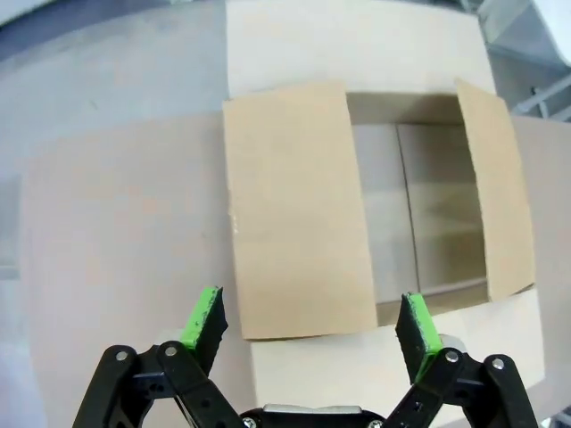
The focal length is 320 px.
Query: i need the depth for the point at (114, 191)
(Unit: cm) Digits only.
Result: 41.2
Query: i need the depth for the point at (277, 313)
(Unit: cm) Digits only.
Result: 28.8
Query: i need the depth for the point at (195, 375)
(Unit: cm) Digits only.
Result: 8.4
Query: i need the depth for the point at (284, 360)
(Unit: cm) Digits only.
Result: 28.4
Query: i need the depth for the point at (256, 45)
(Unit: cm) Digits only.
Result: 31.9
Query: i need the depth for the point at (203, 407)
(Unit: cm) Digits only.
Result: 7.3
